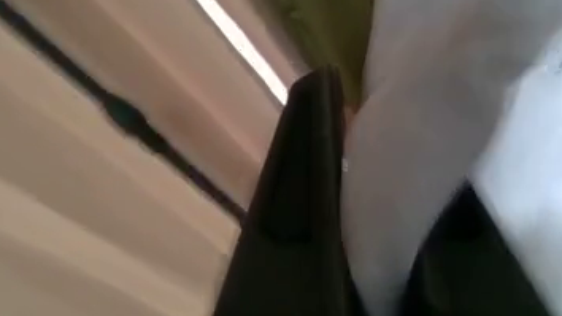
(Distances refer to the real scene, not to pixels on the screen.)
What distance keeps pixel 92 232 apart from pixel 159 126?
22.2 cm

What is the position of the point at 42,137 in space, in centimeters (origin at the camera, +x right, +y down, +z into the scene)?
(-35.9, -3.3, 78.8)

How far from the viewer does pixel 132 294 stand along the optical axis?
1095mm

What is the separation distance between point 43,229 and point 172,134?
10.21 inches

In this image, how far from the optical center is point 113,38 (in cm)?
74.1

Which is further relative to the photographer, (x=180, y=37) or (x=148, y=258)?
(x=148, y=258)

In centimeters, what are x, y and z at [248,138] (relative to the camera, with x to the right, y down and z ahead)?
(-6.2, -3.9, 97.2)

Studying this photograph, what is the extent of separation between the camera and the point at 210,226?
1.082 metres

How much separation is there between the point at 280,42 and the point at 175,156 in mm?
288

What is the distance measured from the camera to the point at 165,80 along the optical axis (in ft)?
2.708

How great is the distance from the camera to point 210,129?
0.924 m

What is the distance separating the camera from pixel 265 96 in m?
0.902

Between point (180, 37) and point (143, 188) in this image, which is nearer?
point (180, 37)

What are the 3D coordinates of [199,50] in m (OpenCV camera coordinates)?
(-0.128, -0.170, 0.795)

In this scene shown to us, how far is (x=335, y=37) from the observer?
800 millimetres

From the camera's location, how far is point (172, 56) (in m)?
0.799

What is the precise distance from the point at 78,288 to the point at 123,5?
0.573 m

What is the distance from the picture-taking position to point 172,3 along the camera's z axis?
72.3 cm

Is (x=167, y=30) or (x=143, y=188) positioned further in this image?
(x=143, y=188)

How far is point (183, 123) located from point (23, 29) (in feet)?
1.357

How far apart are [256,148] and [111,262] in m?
0.339
